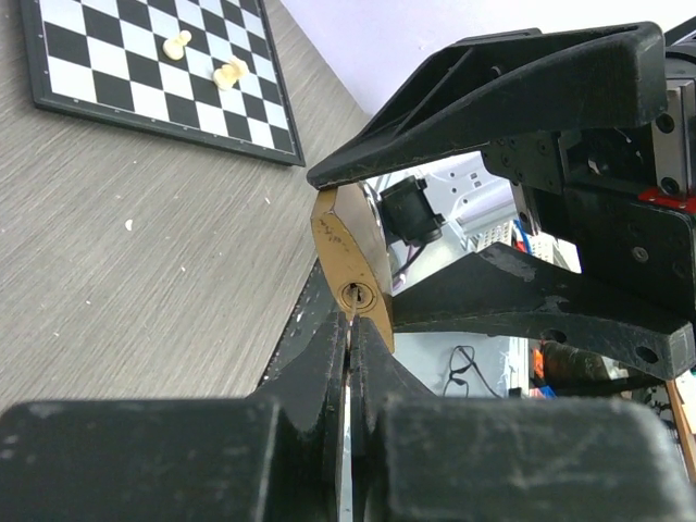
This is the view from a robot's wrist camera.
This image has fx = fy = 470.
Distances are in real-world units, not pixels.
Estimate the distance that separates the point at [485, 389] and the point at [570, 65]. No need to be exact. around 0.78 metres
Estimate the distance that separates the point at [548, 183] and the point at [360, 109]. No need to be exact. around 0.71 metres
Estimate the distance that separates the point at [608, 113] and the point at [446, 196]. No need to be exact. around 0.47 metres
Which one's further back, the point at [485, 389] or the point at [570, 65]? the point at [485, 389]
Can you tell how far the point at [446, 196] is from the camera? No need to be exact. around 0.59 metres
